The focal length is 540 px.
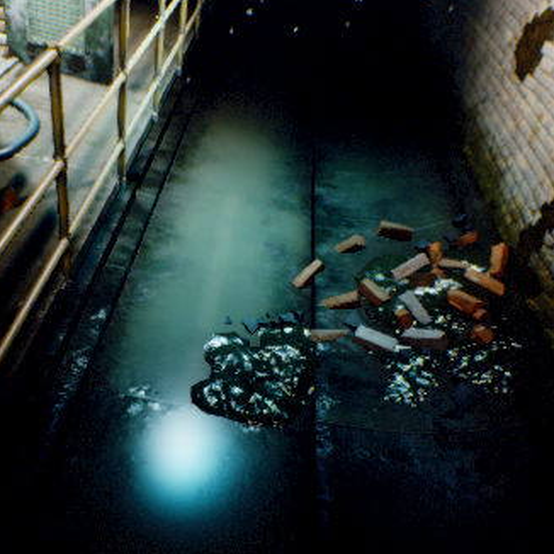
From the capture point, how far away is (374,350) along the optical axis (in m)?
4.38

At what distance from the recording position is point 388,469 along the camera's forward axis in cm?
353

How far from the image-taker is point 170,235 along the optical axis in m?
5.36

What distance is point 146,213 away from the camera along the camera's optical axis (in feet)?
17.6

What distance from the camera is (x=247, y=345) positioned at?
14.3 feet

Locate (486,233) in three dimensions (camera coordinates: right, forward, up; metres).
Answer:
(1.78, 5.13, 0.34)

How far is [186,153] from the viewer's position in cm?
675

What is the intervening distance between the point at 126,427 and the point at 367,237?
3.25m

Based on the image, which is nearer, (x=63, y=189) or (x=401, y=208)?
(x=63, y=189)

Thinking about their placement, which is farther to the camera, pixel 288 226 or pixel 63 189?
pixel 288 226

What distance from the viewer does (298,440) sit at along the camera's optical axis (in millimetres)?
3745

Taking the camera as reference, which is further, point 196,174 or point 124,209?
point 196,174

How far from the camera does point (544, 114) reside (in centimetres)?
491

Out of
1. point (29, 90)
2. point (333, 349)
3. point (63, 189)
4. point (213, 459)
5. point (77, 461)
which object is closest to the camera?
point (63, 189)

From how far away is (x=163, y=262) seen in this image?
16.4 feet

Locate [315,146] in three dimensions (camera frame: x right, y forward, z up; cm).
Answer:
(43, 730, 159)

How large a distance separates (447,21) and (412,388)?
596cm

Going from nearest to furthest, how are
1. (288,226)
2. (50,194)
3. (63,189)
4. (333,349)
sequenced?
(63,189) → (50,194) → (333,349) → (288,226)

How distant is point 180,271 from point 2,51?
283 cm

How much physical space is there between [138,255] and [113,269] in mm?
465

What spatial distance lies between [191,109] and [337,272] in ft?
11.7

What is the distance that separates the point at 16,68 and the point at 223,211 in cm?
243

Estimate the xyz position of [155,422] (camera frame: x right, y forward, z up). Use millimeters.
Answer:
(-843, 3584, -1006)
